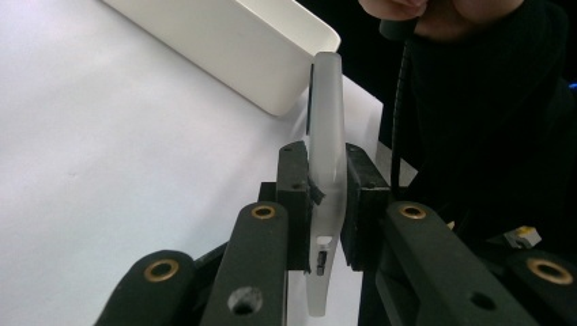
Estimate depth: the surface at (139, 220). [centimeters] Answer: 21.0
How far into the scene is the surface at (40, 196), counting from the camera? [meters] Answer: 0.187
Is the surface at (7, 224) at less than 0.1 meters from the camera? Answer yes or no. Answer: No
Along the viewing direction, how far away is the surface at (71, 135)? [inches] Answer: 8.7
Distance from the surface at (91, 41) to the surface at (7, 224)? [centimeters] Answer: 19.2
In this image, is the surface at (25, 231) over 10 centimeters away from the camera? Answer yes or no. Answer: Yes
